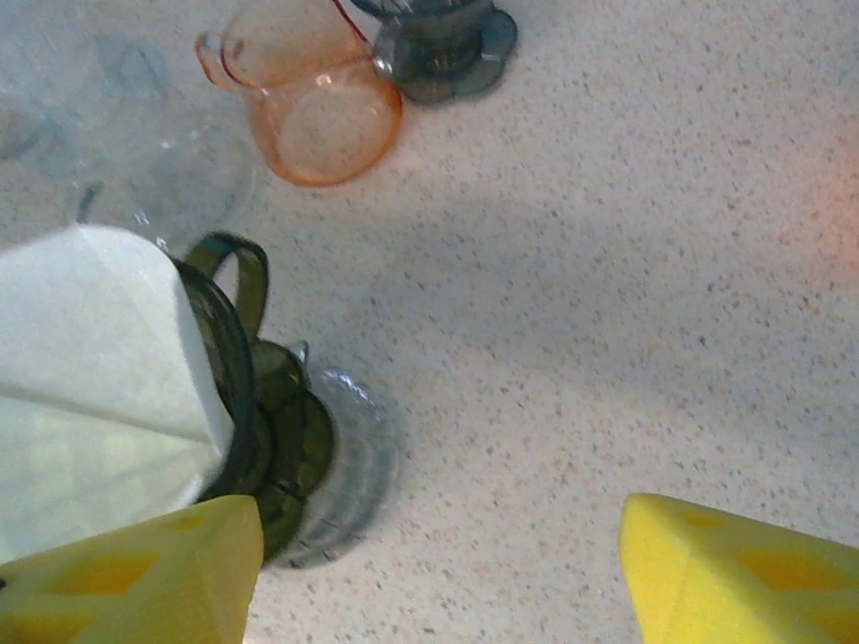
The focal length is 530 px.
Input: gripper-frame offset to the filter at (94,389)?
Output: Move 4.4 inches left, 0.8 inches down and 2.9 inches forward.
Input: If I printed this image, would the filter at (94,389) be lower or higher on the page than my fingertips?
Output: In the image, the filter at (94,389) appears higher than the fingertips.
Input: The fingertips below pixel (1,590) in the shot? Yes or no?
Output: No.
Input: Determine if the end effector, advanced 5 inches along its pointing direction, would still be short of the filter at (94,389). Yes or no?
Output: No.
